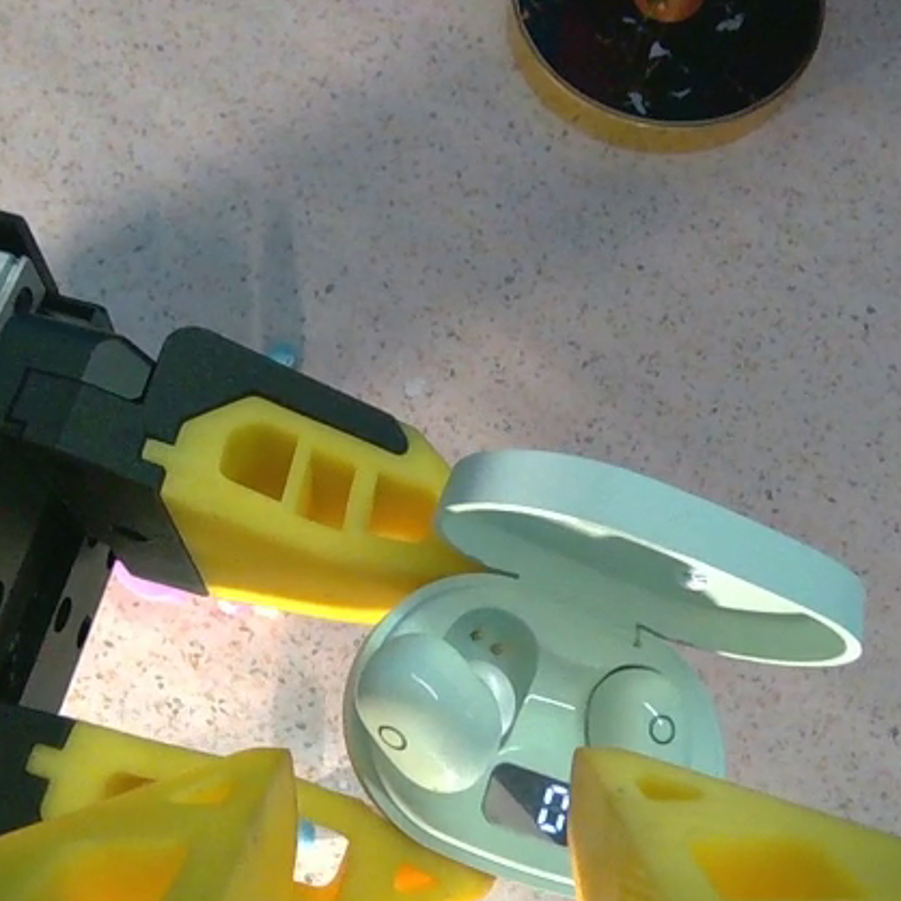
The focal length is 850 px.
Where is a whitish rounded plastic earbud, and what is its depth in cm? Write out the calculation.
Pixel: (423, 703)
Opposite edges: (372, 655), (485, 768)
Span in the image = sqrt((485 - 372)^2 + (768 - 655)^2) = 160 px
True span: about 2.2 cm
Distance from the camera = focal length * true span / span in the image = 850 * 2.2 / 160 = 11.7 cm
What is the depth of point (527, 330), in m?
0.395
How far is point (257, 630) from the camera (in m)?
0.365
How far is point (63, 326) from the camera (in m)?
0.118
